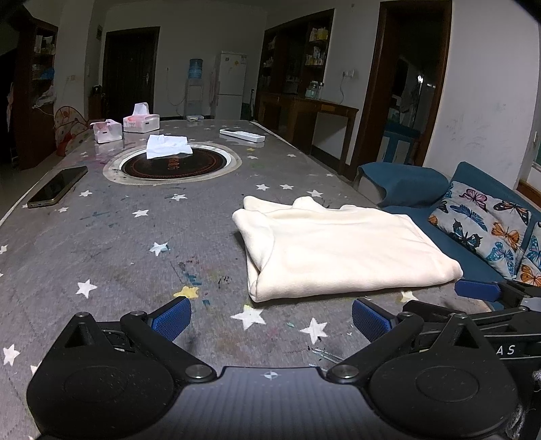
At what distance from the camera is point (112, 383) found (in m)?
0.046

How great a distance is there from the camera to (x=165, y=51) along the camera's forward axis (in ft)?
10.929

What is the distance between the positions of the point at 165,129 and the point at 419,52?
141.50 inches

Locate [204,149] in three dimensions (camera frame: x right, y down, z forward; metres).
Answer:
(-0.170, -0.223, 0.593)

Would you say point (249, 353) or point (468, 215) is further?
point (468, 215)

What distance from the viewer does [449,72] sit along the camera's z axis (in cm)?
120.2

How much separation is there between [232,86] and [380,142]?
2.937 meters

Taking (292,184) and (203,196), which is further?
(292,184)

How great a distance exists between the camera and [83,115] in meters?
2.715

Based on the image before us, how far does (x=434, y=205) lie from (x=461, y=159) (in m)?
0.481

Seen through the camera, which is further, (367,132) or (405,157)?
(405,157)

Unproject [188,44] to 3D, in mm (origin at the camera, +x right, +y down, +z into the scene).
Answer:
(-1520, -3537, 3391)

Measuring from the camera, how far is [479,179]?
114.0 cm

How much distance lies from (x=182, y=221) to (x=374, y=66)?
8.276 feet

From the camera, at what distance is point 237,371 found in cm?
6.1

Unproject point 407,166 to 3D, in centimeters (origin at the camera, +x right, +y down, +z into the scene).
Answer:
(80.4, -42.5, 129.0)

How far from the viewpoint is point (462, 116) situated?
1.246 meters

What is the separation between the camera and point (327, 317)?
0.210 metres

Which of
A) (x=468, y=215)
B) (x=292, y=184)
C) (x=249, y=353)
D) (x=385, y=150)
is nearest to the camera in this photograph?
(x=249, y=353)

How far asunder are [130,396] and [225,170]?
1.542 feet

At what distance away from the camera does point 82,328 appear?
71 mm

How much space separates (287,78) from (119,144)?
428.2cm

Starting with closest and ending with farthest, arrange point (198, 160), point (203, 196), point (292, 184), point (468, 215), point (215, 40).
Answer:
point (203, 196), point (292, 184), point (198, 160), point (468, 215), point (215, 40)
